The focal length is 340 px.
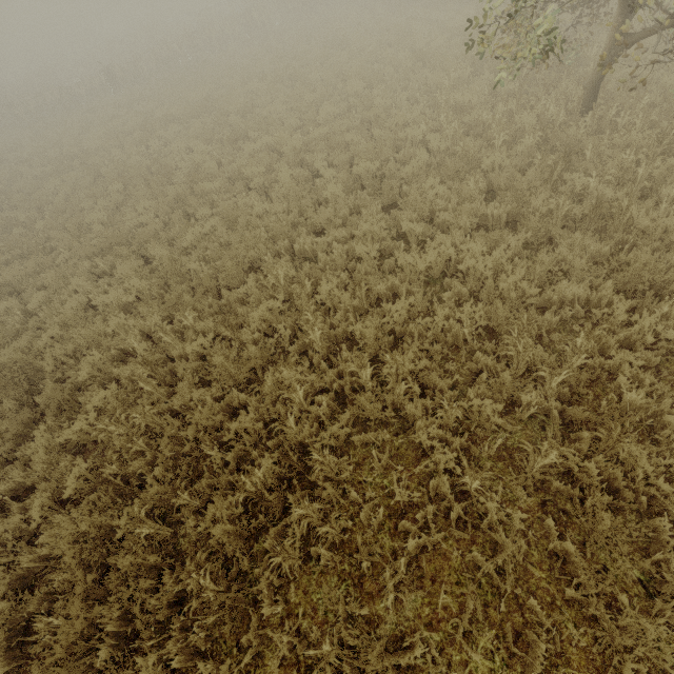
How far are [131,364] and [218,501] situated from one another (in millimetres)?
3584

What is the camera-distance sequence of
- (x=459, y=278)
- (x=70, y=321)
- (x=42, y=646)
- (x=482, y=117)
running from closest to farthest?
1. (x=42, y=646)
2. (x=459, y=278)
3. (x=70, y=321)
4. (x=482, y=117)

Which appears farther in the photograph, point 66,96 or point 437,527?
point 66,96

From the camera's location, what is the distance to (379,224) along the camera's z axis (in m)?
6.51

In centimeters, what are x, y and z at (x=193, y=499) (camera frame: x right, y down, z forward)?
(-189, 214, 444)

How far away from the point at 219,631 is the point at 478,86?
43.2 ft

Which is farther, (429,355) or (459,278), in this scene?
(459,278)

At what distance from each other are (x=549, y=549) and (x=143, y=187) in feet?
43.6

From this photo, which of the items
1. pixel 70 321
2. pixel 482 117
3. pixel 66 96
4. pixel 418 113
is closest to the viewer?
pixel 70 321

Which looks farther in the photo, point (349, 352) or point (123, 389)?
point (123, 389)

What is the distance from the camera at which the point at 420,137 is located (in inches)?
336

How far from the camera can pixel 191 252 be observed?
857cm

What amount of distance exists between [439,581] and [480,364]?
2.65 metres

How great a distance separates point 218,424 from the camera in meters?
4.85

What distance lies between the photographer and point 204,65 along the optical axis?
66.5 ft

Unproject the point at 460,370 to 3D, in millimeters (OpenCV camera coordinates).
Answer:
(1786, 479, 4863)

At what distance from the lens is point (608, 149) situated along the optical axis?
21.8 ft

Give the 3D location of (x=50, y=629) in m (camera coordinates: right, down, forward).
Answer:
(-3.16, 3.21, 3.71)

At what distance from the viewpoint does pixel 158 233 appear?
9.63 meters

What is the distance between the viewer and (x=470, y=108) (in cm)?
898

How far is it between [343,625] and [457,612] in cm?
113
